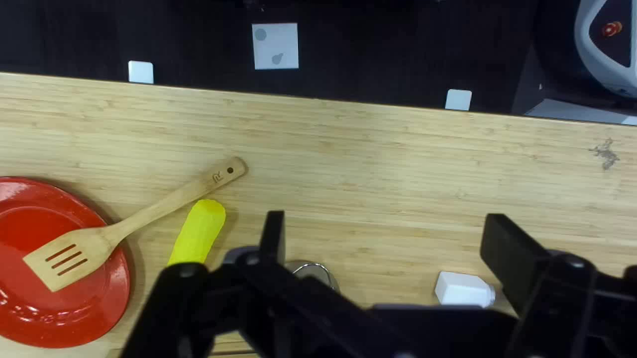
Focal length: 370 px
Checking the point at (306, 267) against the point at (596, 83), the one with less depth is the point at (306, 267).
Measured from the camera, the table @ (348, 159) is 45.0 cm away.
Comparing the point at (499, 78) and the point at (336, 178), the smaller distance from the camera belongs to the point at (336, 178).
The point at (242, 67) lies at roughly 133.0 cm from the camera.
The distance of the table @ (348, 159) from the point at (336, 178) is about 2.9 cm.
